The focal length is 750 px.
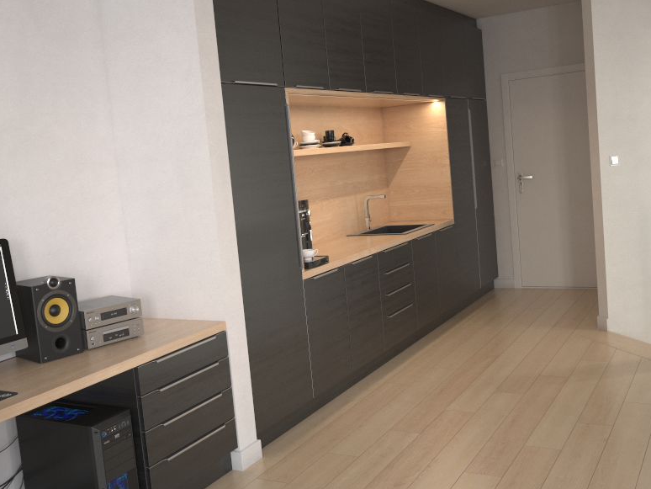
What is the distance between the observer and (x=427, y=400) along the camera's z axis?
448 centimetres

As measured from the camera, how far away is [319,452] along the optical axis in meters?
3.84

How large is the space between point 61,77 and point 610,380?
139 inches

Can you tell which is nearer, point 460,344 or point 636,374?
point 636,374

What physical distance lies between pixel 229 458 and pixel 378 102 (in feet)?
10.4

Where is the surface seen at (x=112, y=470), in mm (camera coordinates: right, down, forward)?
(-855, 904, 2992)

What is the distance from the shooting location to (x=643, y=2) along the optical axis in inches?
216

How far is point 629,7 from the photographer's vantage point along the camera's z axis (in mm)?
5473

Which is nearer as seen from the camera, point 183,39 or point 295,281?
point 183,39

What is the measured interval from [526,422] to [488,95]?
13.9ft

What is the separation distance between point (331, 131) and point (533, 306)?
2.58 metres

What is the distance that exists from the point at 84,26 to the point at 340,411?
100 inches

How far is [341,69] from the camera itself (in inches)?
186

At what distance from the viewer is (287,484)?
3494mm

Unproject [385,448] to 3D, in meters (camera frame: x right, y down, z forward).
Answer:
(0.30, 1.03, 3.82)

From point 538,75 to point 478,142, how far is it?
34.1 inches

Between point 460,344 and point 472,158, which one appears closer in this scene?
point 460,344

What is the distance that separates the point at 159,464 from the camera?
3187 millimetres

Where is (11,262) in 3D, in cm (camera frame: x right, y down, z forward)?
(-130, 7, 305)

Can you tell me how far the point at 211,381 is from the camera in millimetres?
3508

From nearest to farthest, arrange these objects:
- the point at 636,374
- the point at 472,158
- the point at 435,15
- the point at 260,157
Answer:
the point at 260,157 < the point at 636,374 < the point at 435,15 < the point at 472,158

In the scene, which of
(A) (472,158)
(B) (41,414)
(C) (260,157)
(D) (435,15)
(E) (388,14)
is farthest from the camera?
(A) (472,158)

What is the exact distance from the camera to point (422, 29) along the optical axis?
5.97 meters
